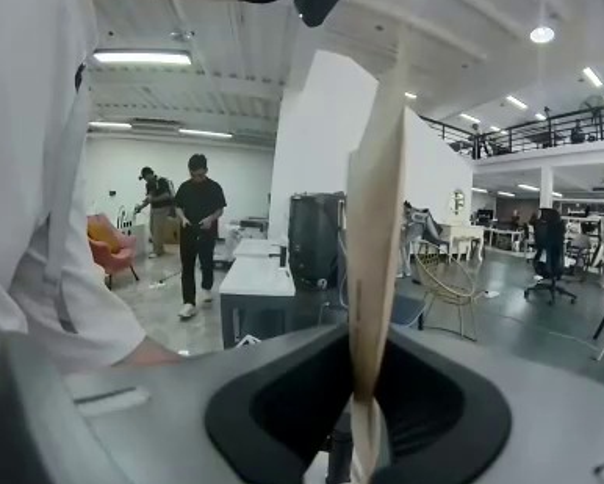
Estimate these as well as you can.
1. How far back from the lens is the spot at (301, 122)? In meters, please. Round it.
2.8 meters
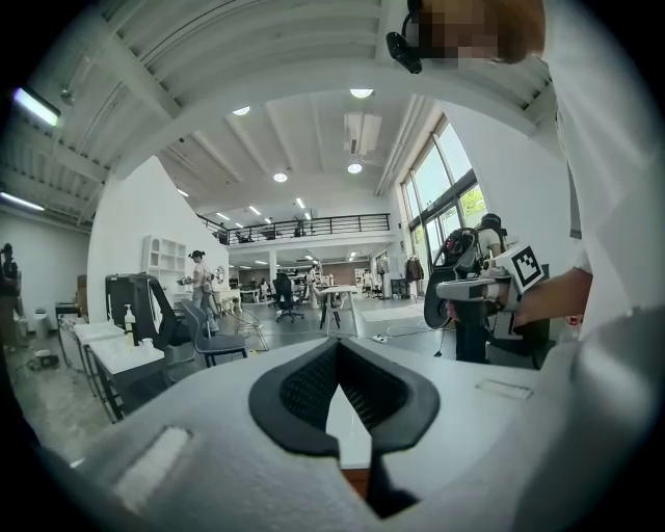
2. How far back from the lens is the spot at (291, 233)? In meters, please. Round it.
7.0 meters
